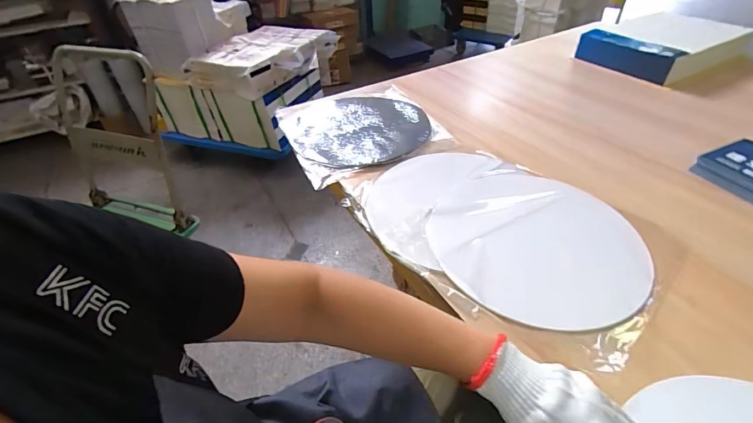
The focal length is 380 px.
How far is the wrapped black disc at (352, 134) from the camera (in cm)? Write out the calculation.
Edges: (293, 152), (418, 105)
Actual size ≈ 29.8 cm
Size in the image = sqrt((418 - 293)^2 + (152 - 105)^2) = 134 px
Depth = focal length * actual size / size in the image = 380 * 29.8 / 134 = 84.5 cm
